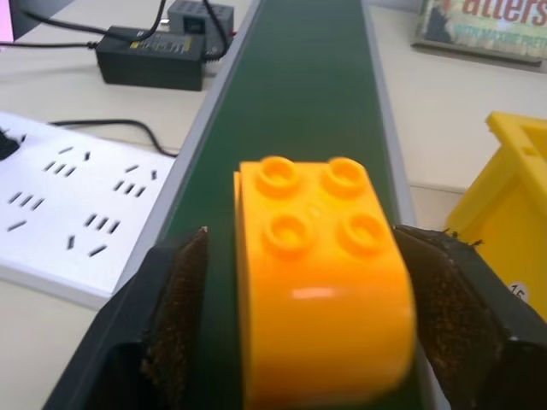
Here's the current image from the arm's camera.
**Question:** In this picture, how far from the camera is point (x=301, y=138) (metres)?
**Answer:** 0.159 metres

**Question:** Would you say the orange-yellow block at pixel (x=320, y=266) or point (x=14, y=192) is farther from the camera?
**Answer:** point (x=14, y=192)

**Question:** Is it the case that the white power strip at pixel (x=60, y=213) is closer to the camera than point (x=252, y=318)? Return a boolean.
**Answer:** false

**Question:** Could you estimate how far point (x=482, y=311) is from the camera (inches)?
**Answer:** 2.5 inches

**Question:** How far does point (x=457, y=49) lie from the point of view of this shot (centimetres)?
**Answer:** 41.7 centimetres

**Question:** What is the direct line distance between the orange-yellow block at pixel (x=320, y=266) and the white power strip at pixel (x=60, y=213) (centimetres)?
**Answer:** 15.5 centimetres

